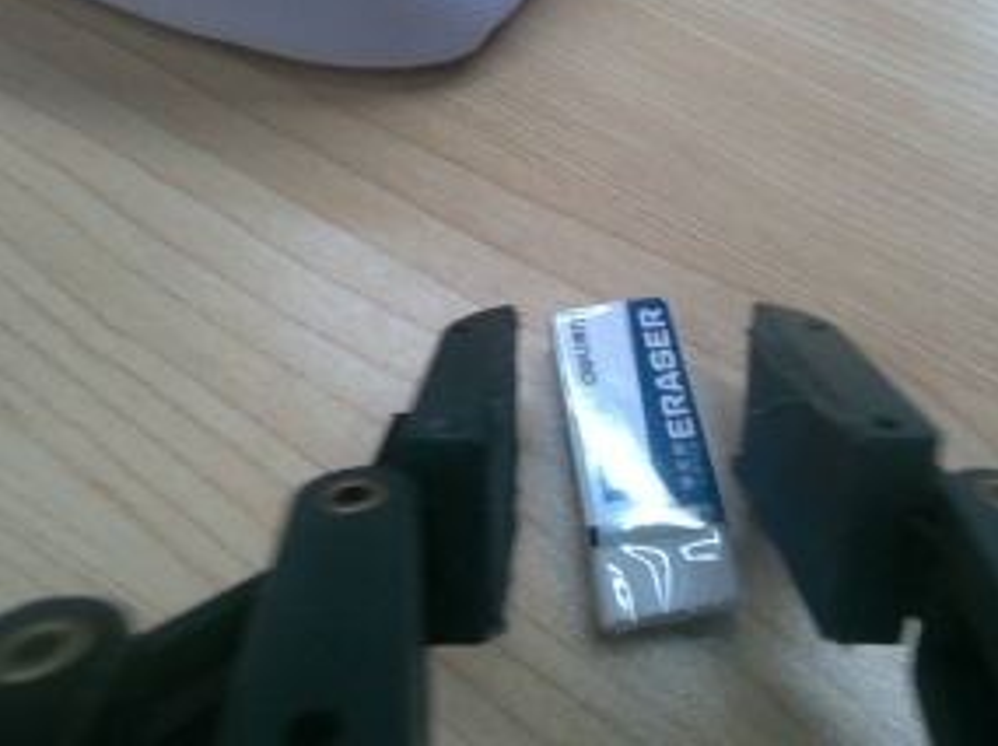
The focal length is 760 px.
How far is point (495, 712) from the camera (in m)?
0.094
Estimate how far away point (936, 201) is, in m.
0.131
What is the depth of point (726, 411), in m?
0.113
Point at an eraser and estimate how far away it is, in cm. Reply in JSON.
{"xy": [649, 492], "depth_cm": 9.6}
